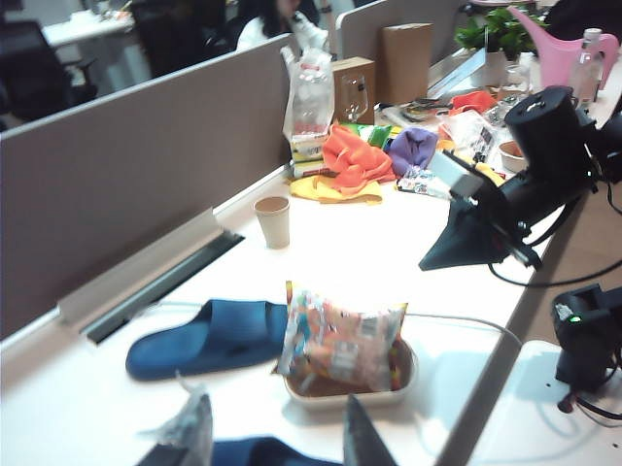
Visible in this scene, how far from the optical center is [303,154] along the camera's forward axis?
113.5 cm

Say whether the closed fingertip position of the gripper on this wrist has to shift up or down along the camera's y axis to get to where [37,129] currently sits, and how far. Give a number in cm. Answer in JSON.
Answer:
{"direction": "up", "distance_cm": 20.4}

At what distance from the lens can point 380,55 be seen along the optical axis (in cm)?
145.6

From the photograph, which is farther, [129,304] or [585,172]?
[129,304]

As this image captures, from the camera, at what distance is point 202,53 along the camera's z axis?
3.287 m

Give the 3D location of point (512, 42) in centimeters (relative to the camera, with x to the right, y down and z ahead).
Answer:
(62.8, -62.4, 144.1)

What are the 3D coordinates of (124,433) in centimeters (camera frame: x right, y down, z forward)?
(-27.5, 28.2, 62.8)

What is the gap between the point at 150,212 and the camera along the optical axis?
922mm

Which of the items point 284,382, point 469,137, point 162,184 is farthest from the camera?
point 469,137

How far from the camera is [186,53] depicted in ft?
10.649

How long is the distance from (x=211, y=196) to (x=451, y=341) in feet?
2.077

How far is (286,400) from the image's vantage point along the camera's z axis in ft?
2.124

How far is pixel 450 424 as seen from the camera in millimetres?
594

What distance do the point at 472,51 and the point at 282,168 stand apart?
91.8cm

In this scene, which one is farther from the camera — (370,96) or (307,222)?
(370,96)

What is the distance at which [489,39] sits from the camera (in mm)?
1458

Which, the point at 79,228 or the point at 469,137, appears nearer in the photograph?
the point at 79,228

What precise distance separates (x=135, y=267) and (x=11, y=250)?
8.62 inches

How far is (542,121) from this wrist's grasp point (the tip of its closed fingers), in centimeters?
42.4

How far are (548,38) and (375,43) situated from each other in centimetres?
52.6

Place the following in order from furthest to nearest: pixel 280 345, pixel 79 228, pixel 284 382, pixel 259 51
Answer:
1. pixel 259 51
2. pixel 79 228
3. pixel 280 345
4. pixel 284 382

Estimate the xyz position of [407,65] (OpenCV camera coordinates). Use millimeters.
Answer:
(290, -554, 1452)

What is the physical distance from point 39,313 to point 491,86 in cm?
141.3

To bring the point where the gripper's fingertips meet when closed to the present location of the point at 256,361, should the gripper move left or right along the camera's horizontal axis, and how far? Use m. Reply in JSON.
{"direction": "left", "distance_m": 0.091}

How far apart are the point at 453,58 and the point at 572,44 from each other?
65.1 centimetres

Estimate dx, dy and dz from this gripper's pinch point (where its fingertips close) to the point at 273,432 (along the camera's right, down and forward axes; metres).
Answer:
(-0.053, 0.235, 0.513)

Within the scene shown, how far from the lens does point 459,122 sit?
1.257 m
